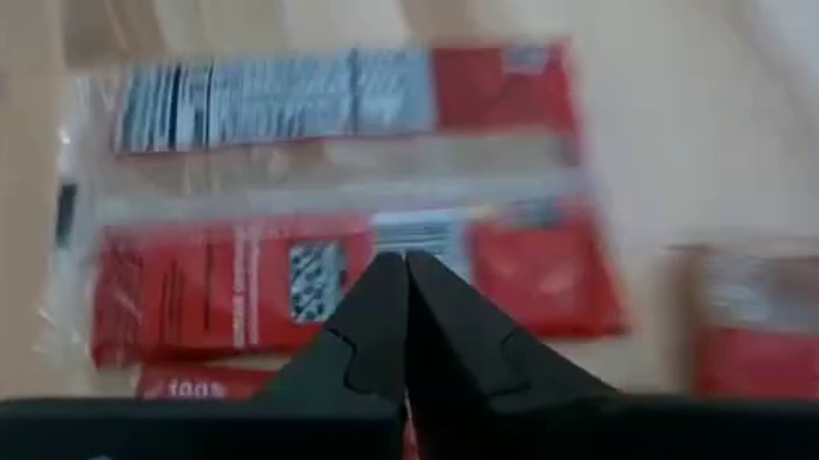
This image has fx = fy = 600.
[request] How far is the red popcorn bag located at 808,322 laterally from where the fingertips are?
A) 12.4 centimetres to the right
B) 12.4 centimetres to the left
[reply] A) 12.4 centimetres to the right
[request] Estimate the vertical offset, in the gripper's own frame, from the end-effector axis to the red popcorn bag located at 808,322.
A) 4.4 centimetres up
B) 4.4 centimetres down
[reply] B) 4.4 centimetres down
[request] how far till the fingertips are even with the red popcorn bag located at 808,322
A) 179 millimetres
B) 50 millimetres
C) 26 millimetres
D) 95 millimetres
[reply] B) 50 millimetres
